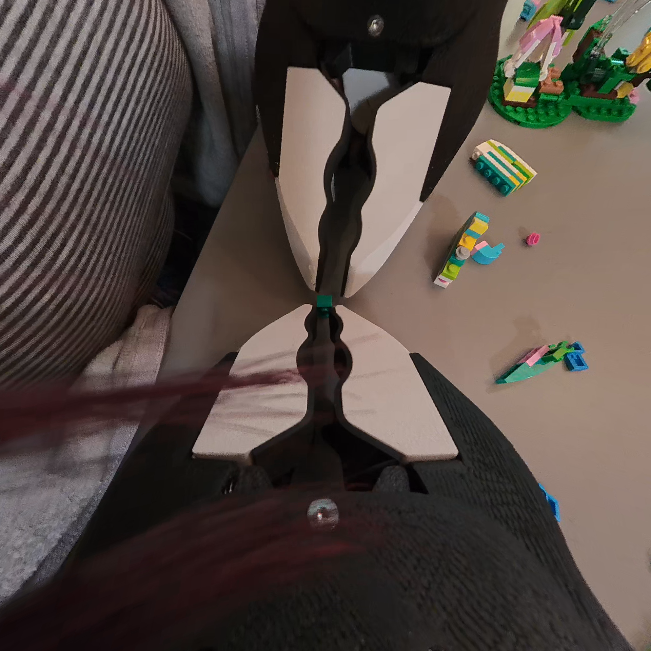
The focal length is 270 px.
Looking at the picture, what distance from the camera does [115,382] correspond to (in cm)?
12.2

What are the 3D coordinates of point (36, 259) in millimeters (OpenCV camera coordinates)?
(-101, -23, 95)

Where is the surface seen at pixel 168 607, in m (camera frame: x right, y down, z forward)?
(-0.023, 0.041, 0.040)

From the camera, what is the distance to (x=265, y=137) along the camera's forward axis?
0.119 m

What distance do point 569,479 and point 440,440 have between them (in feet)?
0.393

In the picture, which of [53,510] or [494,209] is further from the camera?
[494,209]

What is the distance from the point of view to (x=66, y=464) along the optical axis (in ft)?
0.301

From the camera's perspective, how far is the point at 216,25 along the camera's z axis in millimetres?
172

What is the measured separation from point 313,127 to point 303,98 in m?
0.011

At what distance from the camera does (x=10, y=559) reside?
105 millimetres

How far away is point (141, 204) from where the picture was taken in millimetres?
142

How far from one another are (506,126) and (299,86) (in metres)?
0.184

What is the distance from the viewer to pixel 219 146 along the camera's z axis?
232mm

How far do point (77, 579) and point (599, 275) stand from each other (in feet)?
0.831

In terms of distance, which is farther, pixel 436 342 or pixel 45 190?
pixel 436 342

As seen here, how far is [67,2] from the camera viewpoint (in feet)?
0.319

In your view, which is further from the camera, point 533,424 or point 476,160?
point 476,160
